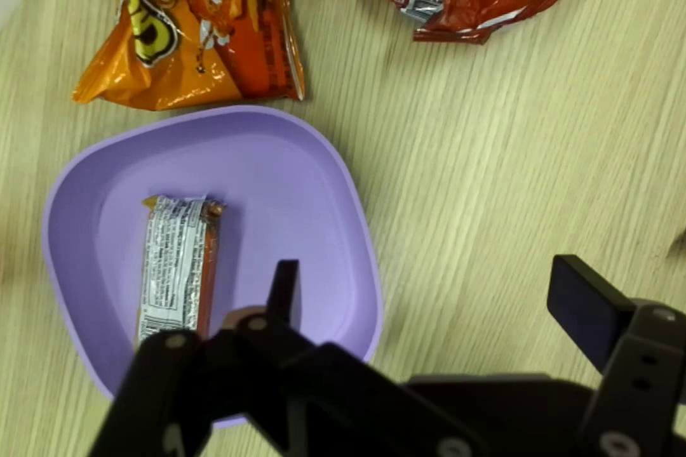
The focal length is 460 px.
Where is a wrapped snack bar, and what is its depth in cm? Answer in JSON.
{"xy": [174, 266], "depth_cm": 26.6}
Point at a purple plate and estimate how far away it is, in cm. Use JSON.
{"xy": [289, 165], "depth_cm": 28.5}
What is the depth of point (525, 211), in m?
0.293
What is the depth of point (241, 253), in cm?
29.5
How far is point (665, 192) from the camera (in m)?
0.291
